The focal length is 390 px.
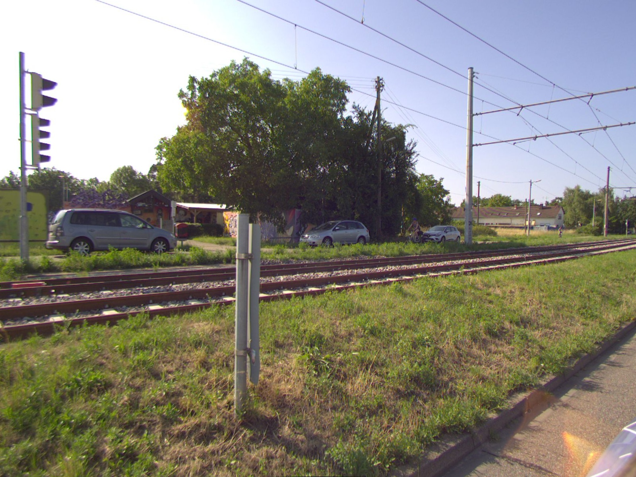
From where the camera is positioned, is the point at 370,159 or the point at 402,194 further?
the point at 402,194

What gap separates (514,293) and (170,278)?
7530mm

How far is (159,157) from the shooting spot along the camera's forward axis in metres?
29.1

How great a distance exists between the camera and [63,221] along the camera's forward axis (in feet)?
43.3

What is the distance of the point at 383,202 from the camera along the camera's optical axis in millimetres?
29375

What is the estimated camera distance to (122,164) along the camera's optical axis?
199ft

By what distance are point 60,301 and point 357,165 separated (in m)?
23.8

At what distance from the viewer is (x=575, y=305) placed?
21.6 ft

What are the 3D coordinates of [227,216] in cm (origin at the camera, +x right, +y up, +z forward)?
(-879, 204, 3853)

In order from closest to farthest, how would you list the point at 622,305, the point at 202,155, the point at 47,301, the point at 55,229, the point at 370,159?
the point at 47,301
the point at 622,305
the point at 55,229
the point at 202,155
the point at 370,159

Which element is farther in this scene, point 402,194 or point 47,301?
point 402,194

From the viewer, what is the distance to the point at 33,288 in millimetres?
6681

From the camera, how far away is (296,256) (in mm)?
13433

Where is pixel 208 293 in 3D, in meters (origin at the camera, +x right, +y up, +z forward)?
(-1.92, -0.93, 6.95)

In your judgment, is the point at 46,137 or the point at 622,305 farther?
the point at 46,137

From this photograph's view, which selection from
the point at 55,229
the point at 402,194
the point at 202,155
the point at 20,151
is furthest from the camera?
the point at 402,194

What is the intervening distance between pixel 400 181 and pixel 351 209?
169 inches

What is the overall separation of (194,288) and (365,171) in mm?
21386

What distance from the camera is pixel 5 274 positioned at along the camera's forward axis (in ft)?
27.6

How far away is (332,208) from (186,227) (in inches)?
594

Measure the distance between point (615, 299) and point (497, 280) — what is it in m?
2.52

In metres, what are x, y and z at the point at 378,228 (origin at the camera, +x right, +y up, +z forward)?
(4.44, 0.72, 28.89)

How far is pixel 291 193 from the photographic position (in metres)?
27.6
